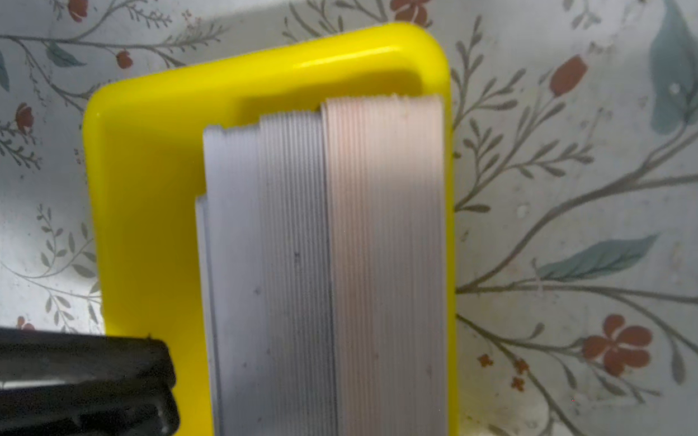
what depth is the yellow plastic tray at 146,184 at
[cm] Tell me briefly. It's about 11.3 centimeters away.
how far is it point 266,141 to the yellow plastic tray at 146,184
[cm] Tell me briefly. Straight line: 5.3 centimeters.
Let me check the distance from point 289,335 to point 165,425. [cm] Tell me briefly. I'd say 3.8 centimeters.
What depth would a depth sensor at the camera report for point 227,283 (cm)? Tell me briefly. The camera is 8.4 centimeters from point 227,283.
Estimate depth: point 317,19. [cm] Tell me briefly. 12.5 centimeters.
